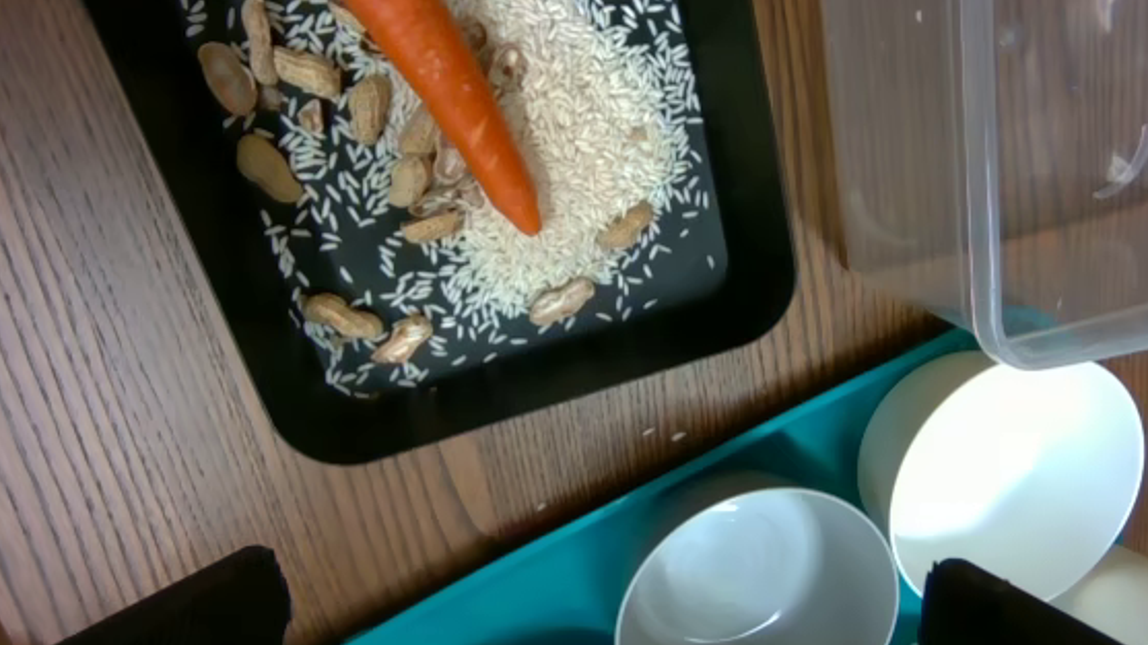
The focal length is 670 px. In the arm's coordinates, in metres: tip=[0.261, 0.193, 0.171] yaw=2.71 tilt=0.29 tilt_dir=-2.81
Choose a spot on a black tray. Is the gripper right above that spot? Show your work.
Black tray: pixel (336, 427)
Spot straight below the gripper: (510, 319)
Gap right in the image ≈ -0.065 m
Gap up in the image ≈ -0.034 m
Image right, in the arm's axes = (cos(yaw), sin(yaw)) = (cos(2.71), sin(2.71)) = (-0.908, 0.418)
Image up, in the arm's axes = (-sin(yaw), cos(yaw)) = (-0.418, -0.908)
Move = gap right × image right + gap up × image up = -0.065 × (-0.908, 0.418) + (-0.034) × (-0.418, -0.908) = (0.073, 0.004) m
Goal = tip + move = (0.261, 0.193) + (0.073, 0.004) = (0.334, 0.197) m
Length of the move = √(0.073² + 0.004²) = 0.073 m
Lined up (within 0.02 m)? 0.073 ≥ 0.02, so no
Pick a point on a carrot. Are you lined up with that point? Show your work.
Carrot: pixel (435, 46)
Spot straight below the gripper: (510, 319)
Gap right in the image ≈ -0.022 m
Gap up in the image ≈ 0.092 m
Image right, in the arm's axes = (cos(yaw), sin(yaw)) = (cos(2.71), sin(2.71)) = (-0.908, 0.418)
Image up, in the arm's axes = (-sin(yaw), cos(yaw)) = (-0.418, -0.908)
Move = gap right × image right + gap up × image up = -0.022 × (-0.908, 0.418) + 0.092 × (-0.418, -0.908) = (-0.018, -0.093) m
Goal = tip + move = (0.261, 0.193) + (-0.018, -0.093) = (0.243, 0.100) m
Length of the move = √((-0.018)² + (-0.093)²) = 0.095 m
Lined up (within 0.02 m)? 0.095 ≥ 0.02, so no
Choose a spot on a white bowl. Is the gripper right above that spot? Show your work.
White bowl: pixel (757, 617)
Spot straight below the gripper: (510, 319)
Gap right in the image ≈ 0.112 m
Gap up in the image ≈ -0.149 m
Image right, in the arm's axes = (cos(yaw), sin(yaw)) = (cos(2.71), sin(2.71)) = (-0.908, 0.418)
Image up, in the arm's axes = (-sin(yaw), cos(yaw)) = (-0.418, -0.908)
Move = gap right × image right + gap up × image up = 0.112 × (-0.908, 0.418) + (-0.149) × (-0.418, -0.908) = (-0.039, 0.182) m
Goal = tip + move = (0.261, 0.193) + (-0.039, 0.182) = (0.222, 0.375) m
Length of the move = √((-0.039)² + 0.182²) = 0.186 m
Lined up (within 0.02 m)? 0.186 ≥ 0.02, so no
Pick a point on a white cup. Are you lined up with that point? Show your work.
White cup: pixel (1000, 470)
Spot straight below the gripper: (510, 319)
Gap right in the image ≈ 0.233 m
Gap up in the image ≈ -0.082 m
Image right, in the arm's axes = (cos(yaw), sin(yaw)) = (cos(2.71), sin(2.71)) = (-0.908, 0.418)
Image up, in the arm's axes = (-sin(yaw), cos(yaw)) = (-0.418, -0.908)
Move = gap right × image right + gap up × image up = 0.233 × (-0.908, 0.418) + (-0.082) × (-0.418, -0.908) = (-0.177, 0.172) m
Goal = tip + move = (0.261, 0.193) + (-0.177, 0.172) = (0.084, 0.365) m
Length of the move = √((-0.177)² + 0.172²) = 0.247 m
Lined up (within 0.02 m)? 0.247 ≥ 0.02, so no
